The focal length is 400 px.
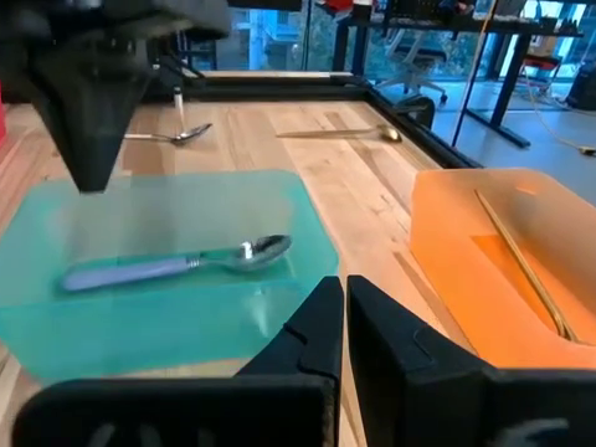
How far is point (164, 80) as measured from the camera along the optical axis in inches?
24.36

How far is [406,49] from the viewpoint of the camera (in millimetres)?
3373

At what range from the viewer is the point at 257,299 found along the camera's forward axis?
0.703 feet

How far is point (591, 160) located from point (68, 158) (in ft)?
11.14

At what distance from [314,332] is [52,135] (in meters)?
0.23

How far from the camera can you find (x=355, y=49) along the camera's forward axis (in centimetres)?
337.7

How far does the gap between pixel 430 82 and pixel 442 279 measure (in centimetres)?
362.9

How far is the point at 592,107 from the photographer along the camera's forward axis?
3.72 meters

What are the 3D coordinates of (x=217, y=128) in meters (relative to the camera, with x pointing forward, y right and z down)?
(0.553, -0.109, -0.129)

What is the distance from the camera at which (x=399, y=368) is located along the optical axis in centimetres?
6.0

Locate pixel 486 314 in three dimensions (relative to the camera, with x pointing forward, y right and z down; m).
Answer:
(0.244, 0.116, 0.056)

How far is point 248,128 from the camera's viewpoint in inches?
22.09

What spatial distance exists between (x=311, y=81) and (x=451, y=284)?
1.727 ft

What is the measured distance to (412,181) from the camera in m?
0.47

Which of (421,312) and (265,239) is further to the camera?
(265,239)

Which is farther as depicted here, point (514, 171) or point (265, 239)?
point (514, 171)

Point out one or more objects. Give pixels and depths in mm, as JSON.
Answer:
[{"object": "gold spoon", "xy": [534, 281], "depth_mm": 308}]

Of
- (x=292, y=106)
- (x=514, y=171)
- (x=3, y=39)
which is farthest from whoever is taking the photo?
(x=292, y=106)
